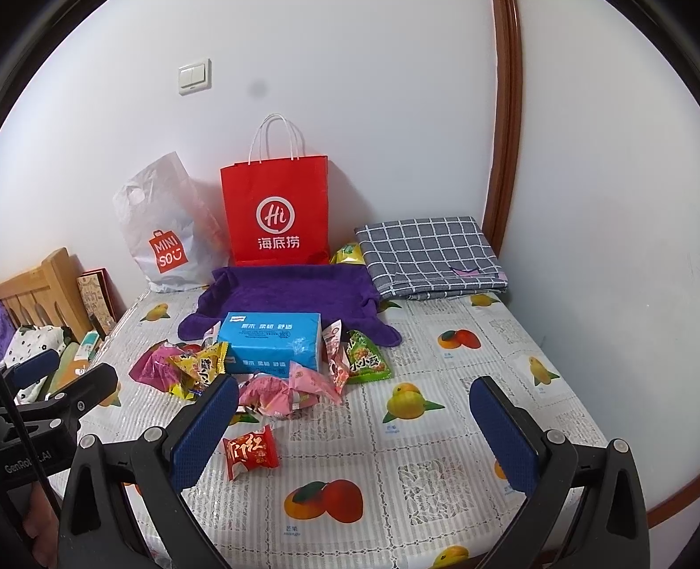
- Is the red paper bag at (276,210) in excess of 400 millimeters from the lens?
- yes
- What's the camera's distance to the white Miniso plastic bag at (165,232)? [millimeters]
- 493 millimeters
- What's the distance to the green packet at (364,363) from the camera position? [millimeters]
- 364 millimeters
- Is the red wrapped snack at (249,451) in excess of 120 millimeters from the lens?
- yes
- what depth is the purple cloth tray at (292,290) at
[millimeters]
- 575 millimeters
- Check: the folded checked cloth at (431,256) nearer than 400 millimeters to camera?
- no
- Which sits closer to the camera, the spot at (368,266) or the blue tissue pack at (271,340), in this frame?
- the blue tissue pack at (271,340)
